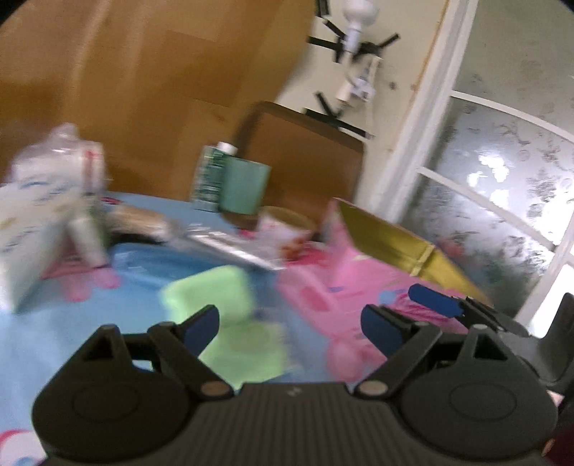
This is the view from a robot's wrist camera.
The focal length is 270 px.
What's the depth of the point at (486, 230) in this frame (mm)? 553
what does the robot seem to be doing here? probably tidying or picking up tabletop items
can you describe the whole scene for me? a black gripper reaches over a table with a blue and pink patterned covering, and lots of household-looking items are spread across it. there's a light green item in the middle, a pink open container on the right, and a green bottle further back. behind the table are a brown wooden surface and a frosted window.
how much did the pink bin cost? can't tell from the photo
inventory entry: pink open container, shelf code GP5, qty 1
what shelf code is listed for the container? GP5
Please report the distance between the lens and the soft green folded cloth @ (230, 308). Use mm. 183
